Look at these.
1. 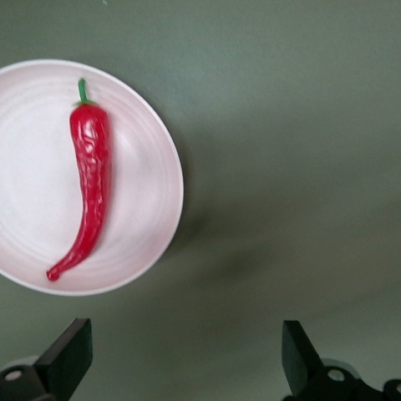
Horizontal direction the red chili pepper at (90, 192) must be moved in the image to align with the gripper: right.
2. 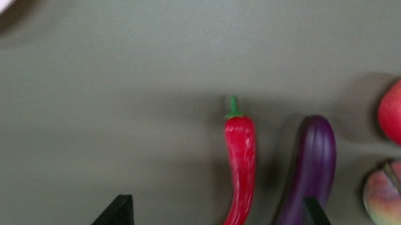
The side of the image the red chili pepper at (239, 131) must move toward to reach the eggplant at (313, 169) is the right.
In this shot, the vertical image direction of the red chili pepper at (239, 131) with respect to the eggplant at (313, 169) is up.
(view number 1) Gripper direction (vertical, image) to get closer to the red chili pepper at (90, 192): up.
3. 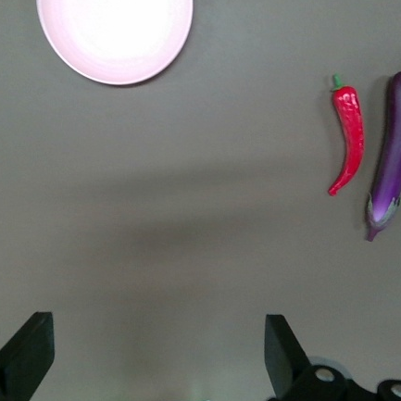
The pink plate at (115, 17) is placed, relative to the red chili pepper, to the left in this shot.
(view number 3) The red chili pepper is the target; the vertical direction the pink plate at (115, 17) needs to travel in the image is down.
